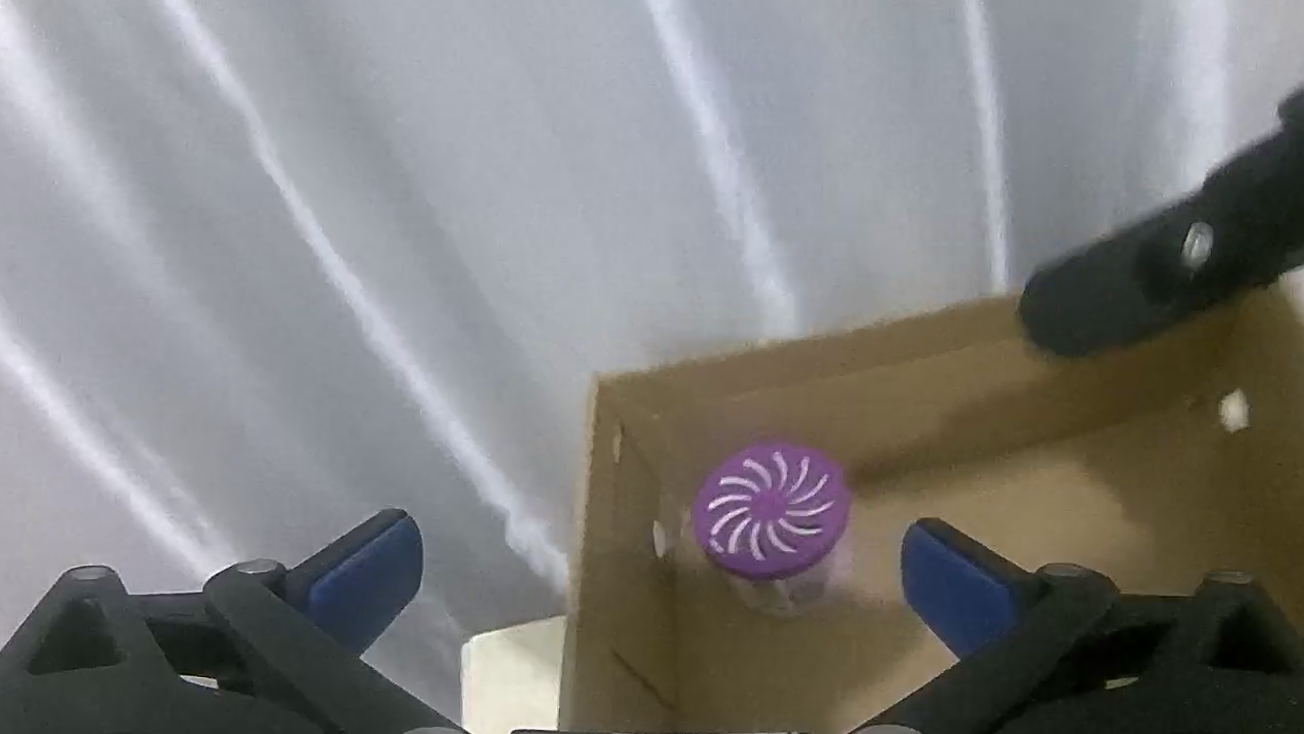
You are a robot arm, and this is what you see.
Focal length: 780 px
Drawing a vertical line through the purple-lidded jar seen at x=771, y=513, how many of the pale worktop seen at x=511, y=668 and the purple-lidded jar seen at x=771, y=513 lie strictly to its left in the picture: one or none? one
If the wrist rolled 180 degrees so the camera is upside down, would the purple-lidded jar seen at x=771, y=513 show up to the right or left of the pale worktop seen at x=511, y=668? left
